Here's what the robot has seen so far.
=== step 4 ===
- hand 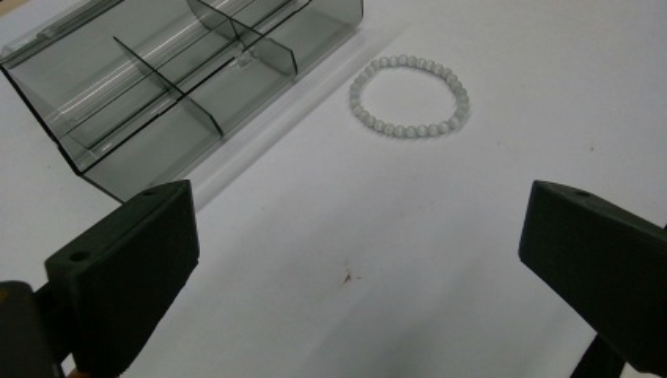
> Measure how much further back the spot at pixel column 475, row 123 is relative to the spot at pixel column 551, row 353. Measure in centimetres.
5.5 cm.
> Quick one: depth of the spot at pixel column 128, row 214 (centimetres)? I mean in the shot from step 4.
7.2 cm.
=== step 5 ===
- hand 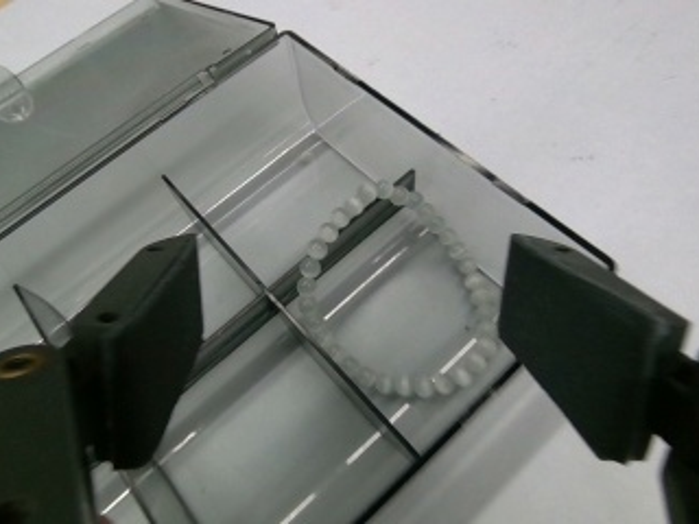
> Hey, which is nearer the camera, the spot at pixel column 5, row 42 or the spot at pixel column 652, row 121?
The spot at pixel column 652, row 121.
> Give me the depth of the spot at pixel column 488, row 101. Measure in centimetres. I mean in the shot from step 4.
18.7 cm.
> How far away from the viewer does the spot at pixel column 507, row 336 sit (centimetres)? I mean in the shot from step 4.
13.1 cm.
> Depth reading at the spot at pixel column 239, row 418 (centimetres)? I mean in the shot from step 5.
14.3 cm.
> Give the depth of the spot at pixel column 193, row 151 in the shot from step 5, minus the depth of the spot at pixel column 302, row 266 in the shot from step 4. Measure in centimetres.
3.3 cm.
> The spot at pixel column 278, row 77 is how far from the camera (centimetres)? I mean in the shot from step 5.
17.0 cm.
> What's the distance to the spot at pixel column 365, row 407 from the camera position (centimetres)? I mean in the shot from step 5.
14.3 cm.
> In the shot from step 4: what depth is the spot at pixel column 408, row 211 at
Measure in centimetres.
16.2 cm.
